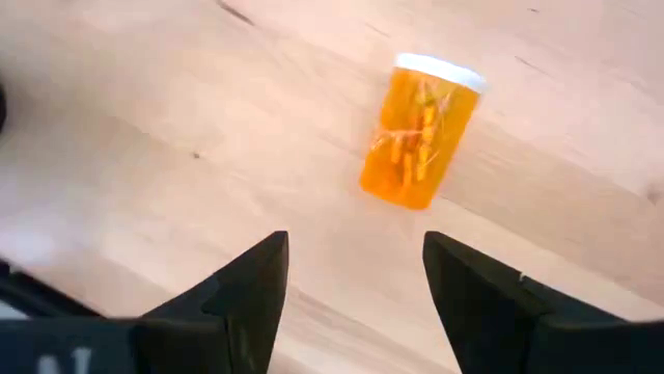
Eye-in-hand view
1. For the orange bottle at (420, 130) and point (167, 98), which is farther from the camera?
point (167, 98)
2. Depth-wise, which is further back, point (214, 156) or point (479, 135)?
point (214, 156)
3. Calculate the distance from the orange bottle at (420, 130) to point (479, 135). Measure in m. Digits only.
0.050
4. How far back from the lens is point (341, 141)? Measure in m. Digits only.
0.198
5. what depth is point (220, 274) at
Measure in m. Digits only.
0.072
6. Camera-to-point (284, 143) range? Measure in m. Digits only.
0.204
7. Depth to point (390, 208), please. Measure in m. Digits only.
0.199
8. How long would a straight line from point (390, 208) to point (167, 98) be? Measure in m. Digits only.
0.156
